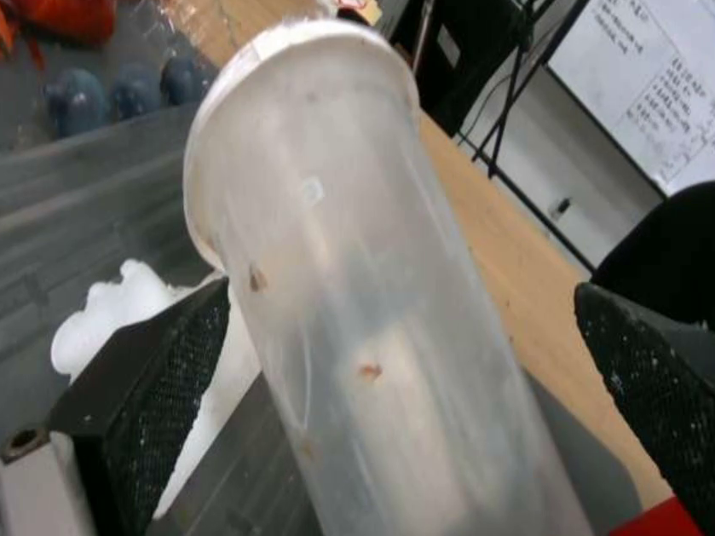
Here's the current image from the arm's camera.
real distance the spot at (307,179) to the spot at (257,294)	3.0 centimeters.
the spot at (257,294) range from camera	12.5 centimeters.
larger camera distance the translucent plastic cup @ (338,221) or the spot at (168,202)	The spot at (168,202).
